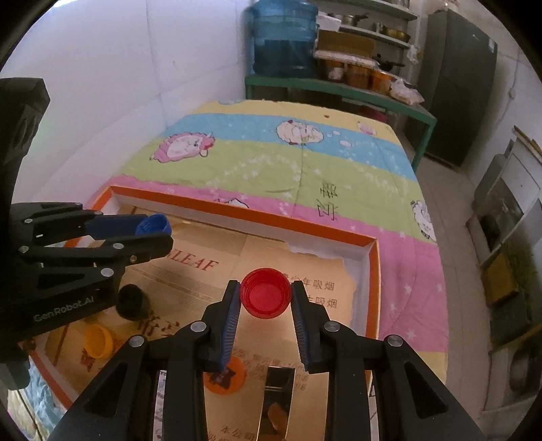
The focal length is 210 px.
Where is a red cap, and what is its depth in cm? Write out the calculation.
Pixel: (265, 297)
Endpoints: (265, 267), (265, 319)
Span in pixels = 319 − 267 = 52 px
Physical span ≈ 2.9 cm
Depth = focal length × physical span ÷ span in pixels = 210 × 2.9 ÷ 52 = 11.7 cm
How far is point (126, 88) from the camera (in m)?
0.24
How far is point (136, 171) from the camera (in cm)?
27.7
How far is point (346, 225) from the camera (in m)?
0.21
